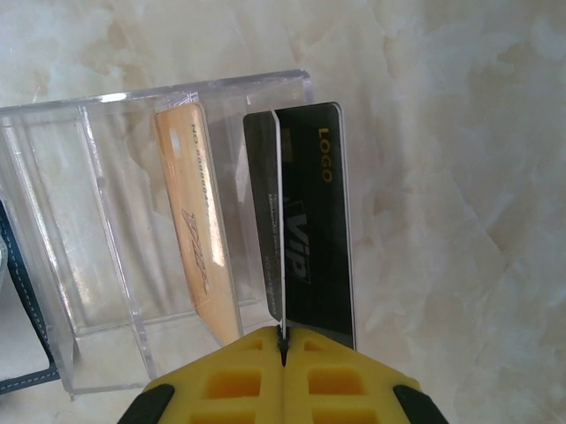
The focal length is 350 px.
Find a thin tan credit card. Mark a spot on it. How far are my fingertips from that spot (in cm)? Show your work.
Where the fingertips would meet: pixel (285, 347), depth ≈ 9.3 cm
Thin tan credit card: pixel (181, 132), depth ≈ 10.8 cm
Ahead = object depth - fingertip depth = 10.8 - 9.3 = 1.5 cm
Right of the fingertips ≈ -3.2 cm
Down from the fingertips ≈ -6.1 cm
Total distance = √(ahead² + right² + down²) = √(1.5² + (-3.2)² + (-6.1)²) = 7.0 cm
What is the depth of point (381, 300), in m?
0.200
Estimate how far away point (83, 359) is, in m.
0.174
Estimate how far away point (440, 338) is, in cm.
21.6
